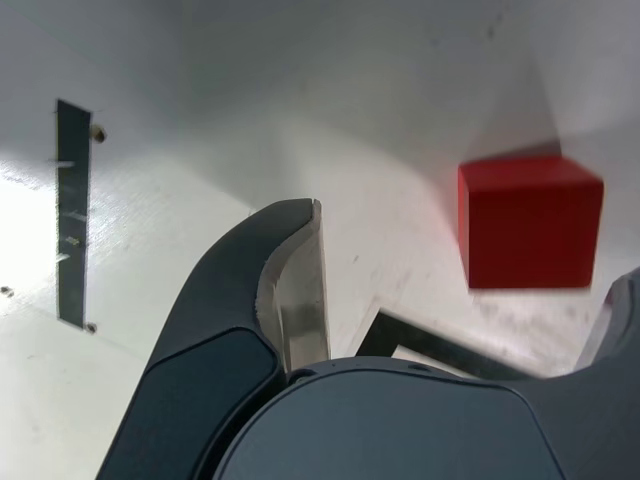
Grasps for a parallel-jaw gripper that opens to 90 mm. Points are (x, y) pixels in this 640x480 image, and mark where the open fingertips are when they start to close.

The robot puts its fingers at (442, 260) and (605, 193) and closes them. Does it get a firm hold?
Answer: Yes

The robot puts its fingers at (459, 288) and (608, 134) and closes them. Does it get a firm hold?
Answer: Yes

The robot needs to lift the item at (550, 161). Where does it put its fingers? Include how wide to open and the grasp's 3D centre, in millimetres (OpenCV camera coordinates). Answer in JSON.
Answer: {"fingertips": [[433, 271], [612, 135]], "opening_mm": 85, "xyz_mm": [80, -12, 160]}

